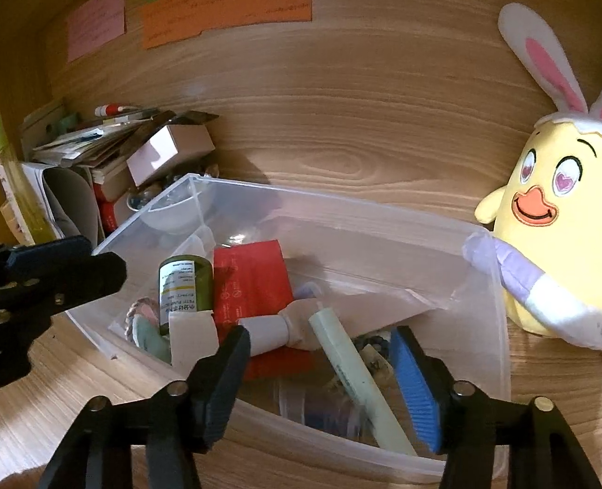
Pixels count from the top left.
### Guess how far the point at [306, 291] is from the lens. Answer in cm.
20.8 cm

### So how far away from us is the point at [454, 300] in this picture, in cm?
20.9 cm

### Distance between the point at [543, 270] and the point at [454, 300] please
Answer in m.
0.089 m

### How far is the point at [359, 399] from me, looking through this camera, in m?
0.135 m

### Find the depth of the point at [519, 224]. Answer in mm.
161 mm

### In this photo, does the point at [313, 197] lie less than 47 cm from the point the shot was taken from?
Yes

